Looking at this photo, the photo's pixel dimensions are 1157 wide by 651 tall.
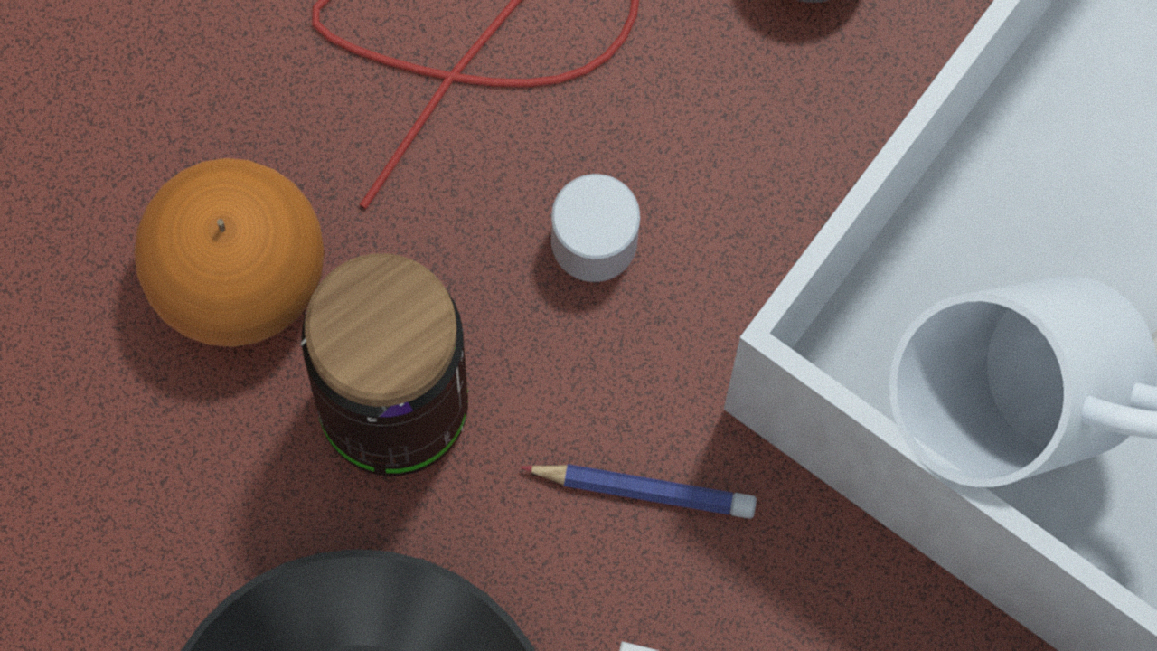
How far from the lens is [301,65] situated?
1.506m

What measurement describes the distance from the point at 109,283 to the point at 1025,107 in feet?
1.254

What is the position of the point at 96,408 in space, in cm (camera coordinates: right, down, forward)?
(-19.4, 3.3, 147.0)

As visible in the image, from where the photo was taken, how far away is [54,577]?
1453 mm

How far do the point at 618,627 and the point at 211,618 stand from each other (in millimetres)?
161

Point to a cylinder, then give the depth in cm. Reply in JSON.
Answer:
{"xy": [595, 227], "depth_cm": 145.2}

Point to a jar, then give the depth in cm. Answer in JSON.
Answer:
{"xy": [386, 364], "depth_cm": 133.8}

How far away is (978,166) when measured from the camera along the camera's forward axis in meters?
1.496

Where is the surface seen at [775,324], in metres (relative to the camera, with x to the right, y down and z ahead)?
(0.073, -0.001, 1.358)

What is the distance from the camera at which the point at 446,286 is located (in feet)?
4.869

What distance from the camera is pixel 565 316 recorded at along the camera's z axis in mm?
1482

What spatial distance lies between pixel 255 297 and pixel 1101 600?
0.347 meters

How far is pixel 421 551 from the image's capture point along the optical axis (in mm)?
1457

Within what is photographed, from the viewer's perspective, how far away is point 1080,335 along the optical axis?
133.8cm

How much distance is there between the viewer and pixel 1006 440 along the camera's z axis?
1408mm

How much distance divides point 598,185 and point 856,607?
0.197 m
